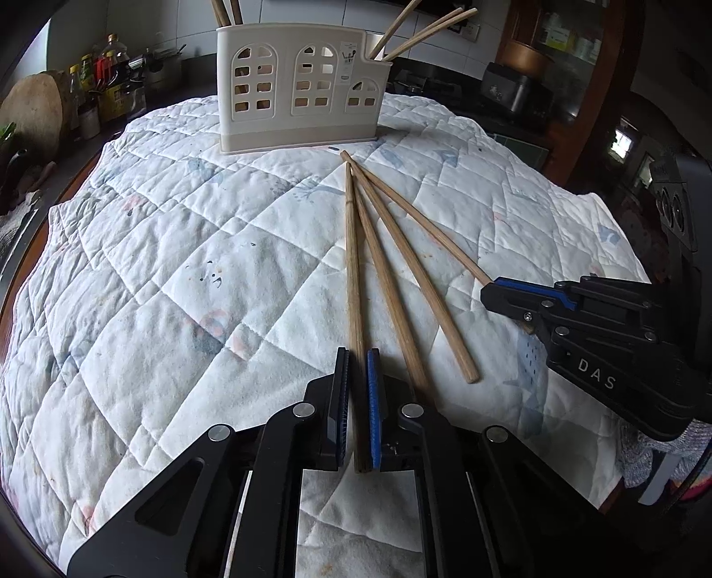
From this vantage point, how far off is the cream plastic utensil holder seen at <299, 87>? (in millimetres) Approx. 216 millimetres
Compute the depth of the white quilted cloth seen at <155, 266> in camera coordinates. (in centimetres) Approx. 14.2 centimetres
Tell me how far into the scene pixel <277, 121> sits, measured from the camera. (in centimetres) Approx. 23.6 centimetres
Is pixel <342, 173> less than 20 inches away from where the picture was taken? Yes
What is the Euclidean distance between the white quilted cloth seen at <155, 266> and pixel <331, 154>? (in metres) Approx. 0.204 metres
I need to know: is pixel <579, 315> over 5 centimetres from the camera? Yes
